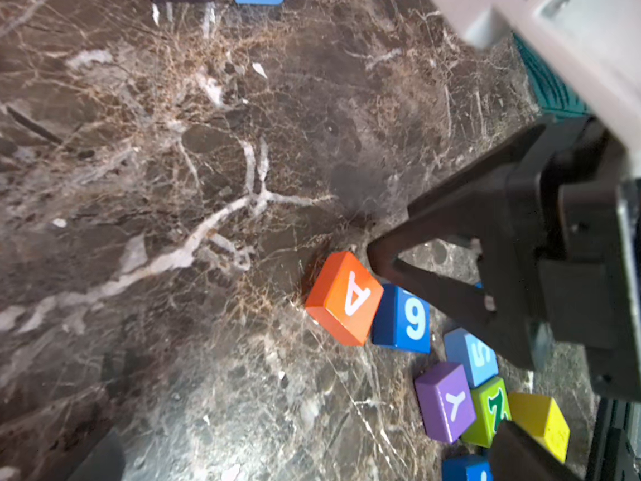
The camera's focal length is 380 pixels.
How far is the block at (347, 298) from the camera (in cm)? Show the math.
True size ≈ 3.2 cm
Endpoints: (315, 283), (376, 312)
Size in pixels = √((376 - 315)² + (312 - 283)²) = 68 px
Depth = focal length · true size / size in pixels = 380 · 3.2 / 68 = 17.9 cm
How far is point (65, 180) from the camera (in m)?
0.12
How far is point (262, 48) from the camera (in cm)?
18.6
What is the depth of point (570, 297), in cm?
10.6
